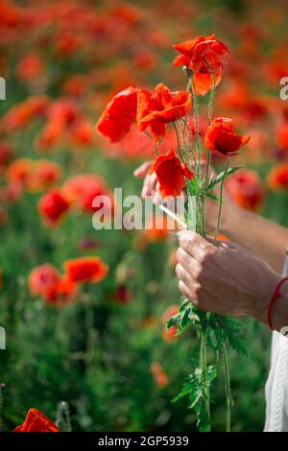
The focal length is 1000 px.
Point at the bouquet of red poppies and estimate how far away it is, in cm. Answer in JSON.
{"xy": [194, 184], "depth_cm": 103.7}
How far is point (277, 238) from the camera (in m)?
1.349
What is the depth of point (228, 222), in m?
1.332
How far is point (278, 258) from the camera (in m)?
1.359
